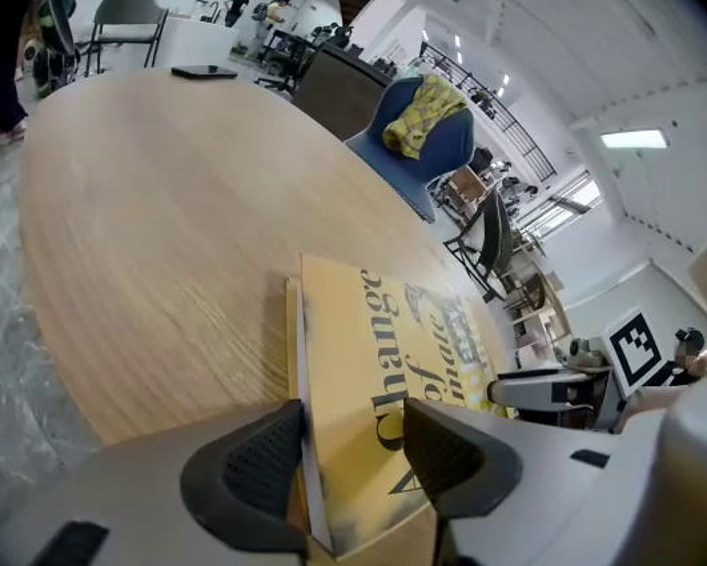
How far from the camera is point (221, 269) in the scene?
11.0cm

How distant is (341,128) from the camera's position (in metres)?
1.358

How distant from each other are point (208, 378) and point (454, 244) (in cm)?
110.0

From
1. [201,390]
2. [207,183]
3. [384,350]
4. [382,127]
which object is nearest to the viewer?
[201,390]

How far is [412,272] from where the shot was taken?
0.815 feet

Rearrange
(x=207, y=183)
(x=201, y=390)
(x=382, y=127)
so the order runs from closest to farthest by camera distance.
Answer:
(x=201, y=390)
(x=207, y=183)
(x=382, y=127)

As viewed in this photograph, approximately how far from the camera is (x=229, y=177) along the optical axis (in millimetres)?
153

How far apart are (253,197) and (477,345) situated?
0.763ft

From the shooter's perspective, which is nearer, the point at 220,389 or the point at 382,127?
the point at 220,389

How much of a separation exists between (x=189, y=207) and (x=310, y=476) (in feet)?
0.588

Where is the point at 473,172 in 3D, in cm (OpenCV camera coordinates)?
(185.0, -175.4, 268.8)

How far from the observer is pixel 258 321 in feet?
0.355

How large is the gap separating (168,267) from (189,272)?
0.043 ft

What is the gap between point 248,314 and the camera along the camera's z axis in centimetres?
10.7

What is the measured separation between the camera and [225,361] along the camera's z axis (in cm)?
8.6

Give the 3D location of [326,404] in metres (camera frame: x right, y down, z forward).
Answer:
(-0.012, 0.055, 0.081)

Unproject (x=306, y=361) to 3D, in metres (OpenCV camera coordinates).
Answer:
(-0.022, 0.036, 0.088)

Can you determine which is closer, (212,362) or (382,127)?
(212,362)

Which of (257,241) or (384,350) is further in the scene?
(257,241)

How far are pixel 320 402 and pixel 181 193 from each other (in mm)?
169

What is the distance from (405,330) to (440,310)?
0.045 metres

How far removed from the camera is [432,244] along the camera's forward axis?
0.351 metres

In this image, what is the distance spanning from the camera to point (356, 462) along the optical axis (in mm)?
72
